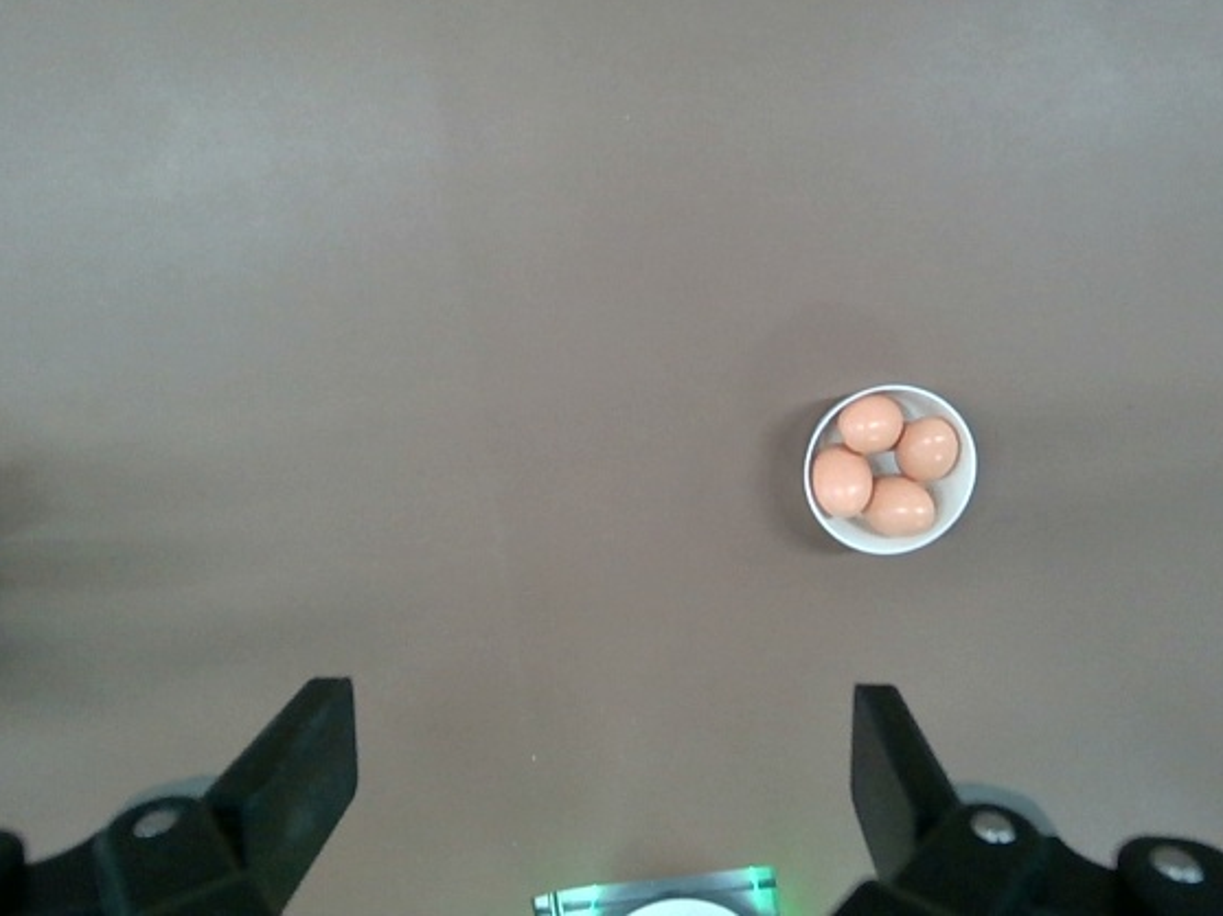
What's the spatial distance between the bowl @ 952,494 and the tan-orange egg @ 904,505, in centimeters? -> Roughly 4.0cm.
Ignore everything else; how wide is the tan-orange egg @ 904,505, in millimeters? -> The tan-orange egg @ 904,505: about 42mm.
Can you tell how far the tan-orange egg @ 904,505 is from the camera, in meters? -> I'd estimate 0.569m.
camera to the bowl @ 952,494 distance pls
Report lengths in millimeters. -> Somewhere near 583mm.
